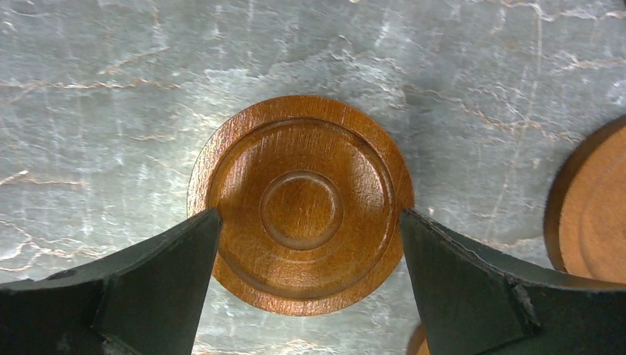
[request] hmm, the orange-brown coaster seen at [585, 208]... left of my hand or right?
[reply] right
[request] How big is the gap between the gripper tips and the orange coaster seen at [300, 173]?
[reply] 0.02 m
